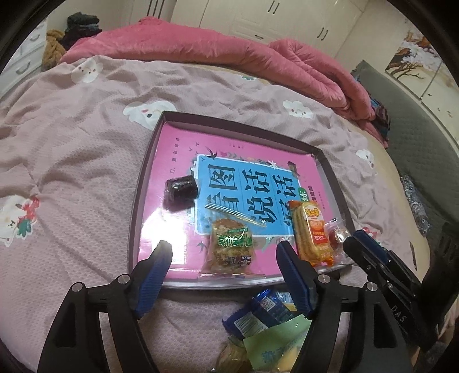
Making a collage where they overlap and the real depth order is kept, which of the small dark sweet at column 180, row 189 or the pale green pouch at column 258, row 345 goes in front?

the pale green pouch

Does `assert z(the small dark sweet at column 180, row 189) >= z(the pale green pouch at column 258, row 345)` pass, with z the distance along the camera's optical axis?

yes

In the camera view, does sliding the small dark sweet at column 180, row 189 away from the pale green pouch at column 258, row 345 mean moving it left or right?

left

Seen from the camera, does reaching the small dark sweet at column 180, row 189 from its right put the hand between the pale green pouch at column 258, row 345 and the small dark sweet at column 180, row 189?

yes

